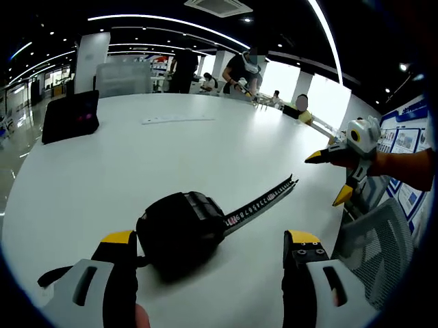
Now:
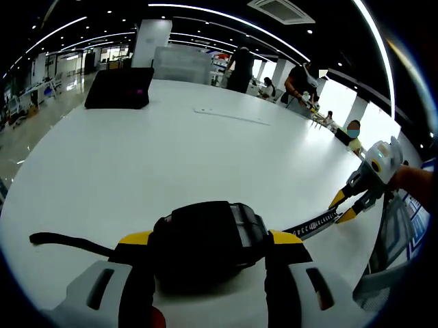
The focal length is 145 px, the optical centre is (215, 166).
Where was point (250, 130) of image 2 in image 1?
[196, 129]
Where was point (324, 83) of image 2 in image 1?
[266, 65]
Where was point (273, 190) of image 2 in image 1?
[227, 176]
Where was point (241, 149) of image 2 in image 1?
[190, 148]
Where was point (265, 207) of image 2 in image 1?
[222, 193]
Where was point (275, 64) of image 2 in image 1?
[214, 57]
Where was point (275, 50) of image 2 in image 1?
[213, 43]
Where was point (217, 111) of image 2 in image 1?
[163, 118]
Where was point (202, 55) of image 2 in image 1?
[142, 63]
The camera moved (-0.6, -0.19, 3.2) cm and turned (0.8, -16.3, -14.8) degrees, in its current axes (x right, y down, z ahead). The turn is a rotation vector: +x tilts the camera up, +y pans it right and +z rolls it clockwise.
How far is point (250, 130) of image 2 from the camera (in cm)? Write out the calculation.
Match in image 1: (196, 129)
Lens distortion: small
Without the rotation = (196, 129) rotated by (-0.8, 16.3, 14.8) degrees = (247, 132)
Disparity in x = 247 - 250 = -3 px, too small to triangulate
Depth ~ 43.4 cm
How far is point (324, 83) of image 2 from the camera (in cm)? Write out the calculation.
Match in image 1: (266, 65)
Lens distortion: too large to triangulate
Depth ~ 389.8 cm
